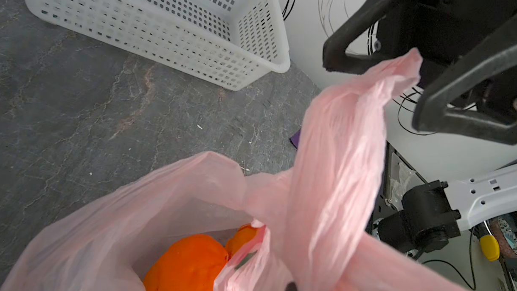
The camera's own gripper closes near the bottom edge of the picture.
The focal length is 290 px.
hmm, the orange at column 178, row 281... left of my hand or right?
left
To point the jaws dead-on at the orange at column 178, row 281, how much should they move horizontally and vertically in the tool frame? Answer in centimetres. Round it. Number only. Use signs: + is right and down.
-10, 13
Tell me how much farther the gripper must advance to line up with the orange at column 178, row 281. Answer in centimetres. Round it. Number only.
10
